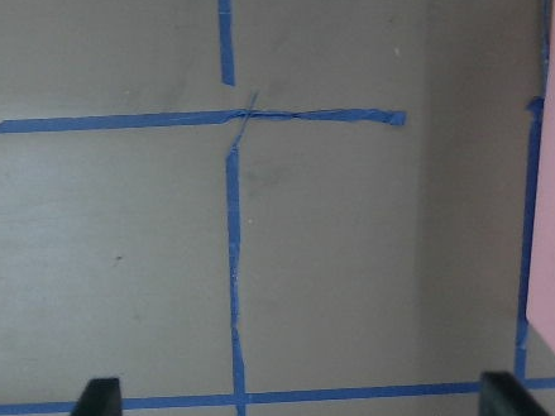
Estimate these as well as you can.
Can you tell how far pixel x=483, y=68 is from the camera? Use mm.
449 mm

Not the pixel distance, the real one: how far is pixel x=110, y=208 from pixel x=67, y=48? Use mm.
125 mm

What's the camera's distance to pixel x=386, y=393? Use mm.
509 mm

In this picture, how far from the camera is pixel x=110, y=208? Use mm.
456 mm

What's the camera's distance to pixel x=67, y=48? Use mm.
425 mm

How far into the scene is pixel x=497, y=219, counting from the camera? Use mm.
478 mm

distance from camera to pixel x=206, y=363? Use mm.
492 mm

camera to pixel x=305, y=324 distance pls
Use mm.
490 mm

